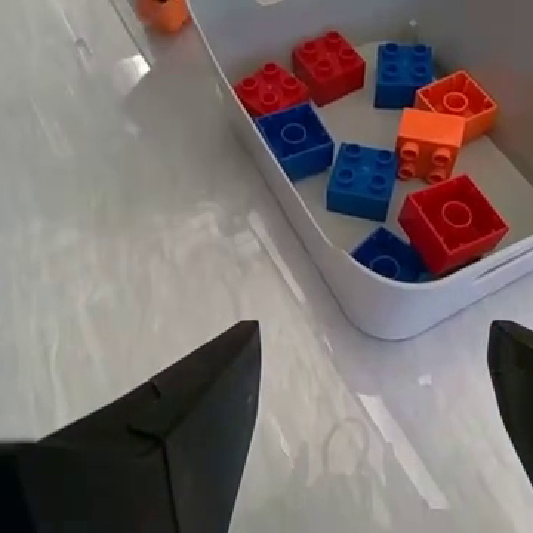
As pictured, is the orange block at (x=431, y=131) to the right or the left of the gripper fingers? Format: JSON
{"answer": "right"}
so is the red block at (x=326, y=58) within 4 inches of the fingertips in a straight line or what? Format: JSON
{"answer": false}
